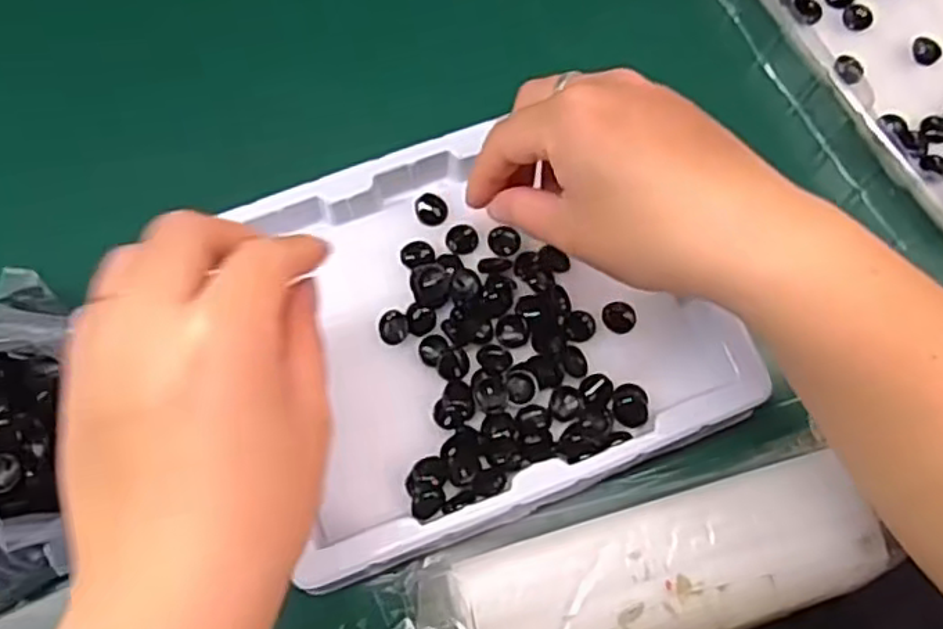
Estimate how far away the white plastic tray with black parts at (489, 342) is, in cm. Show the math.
Edges: (293, 579), (772, 394)
Real span ~ 23.3 cm
Apparent span = sqrt((772 - 293)**2 + (579 - 394)**2) = 513 px
Focal length ~ 790 px
Distance from the camera = focal length * real span / apparent span = 790 * 23.3 / 513 = 35.9 cm
